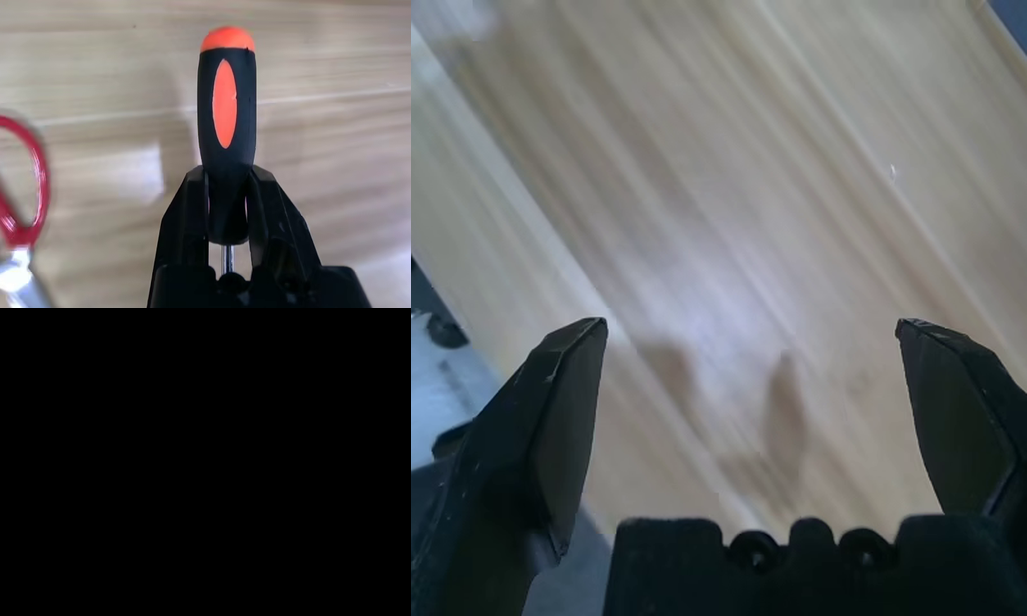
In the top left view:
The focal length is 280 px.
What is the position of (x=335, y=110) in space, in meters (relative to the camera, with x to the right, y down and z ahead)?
(0.108, -0.037, 0.230)

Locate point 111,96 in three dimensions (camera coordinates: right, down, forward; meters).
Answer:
(-0.066, -0.040, 0.196)

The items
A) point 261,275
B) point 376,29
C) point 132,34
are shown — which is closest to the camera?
point 261,275

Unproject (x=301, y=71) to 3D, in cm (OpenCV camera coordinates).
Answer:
(7.9, -6.9, 23.1)

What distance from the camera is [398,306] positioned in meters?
0.207

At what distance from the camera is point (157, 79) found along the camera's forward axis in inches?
8.09

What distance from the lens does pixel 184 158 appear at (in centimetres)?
19.8

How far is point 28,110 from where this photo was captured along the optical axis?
183 millimetres

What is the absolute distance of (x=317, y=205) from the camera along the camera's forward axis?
21.1cm

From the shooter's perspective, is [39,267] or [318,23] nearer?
[39,267]

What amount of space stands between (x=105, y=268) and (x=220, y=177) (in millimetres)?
108

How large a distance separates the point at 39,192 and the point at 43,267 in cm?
4.5

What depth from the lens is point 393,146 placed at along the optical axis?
235 millimetres

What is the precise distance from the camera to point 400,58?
254 millimetres

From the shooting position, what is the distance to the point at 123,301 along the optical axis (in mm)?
171

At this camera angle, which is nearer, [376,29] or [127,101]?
[127,101]

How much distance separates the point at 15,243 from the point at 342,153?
239 mm

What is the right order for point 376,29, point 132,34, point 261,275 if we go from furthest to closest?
point 376,29 > point 132,34 > point 261,275

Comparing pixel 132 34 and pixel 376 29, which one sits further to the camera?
pixel 376 29

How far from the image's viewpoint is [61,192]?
177 millimetres

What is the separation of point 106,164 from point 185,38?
4.45 inches

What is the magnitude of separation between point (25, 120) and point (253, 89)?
0.498ft

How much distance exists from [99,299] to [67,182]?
0.076 metres
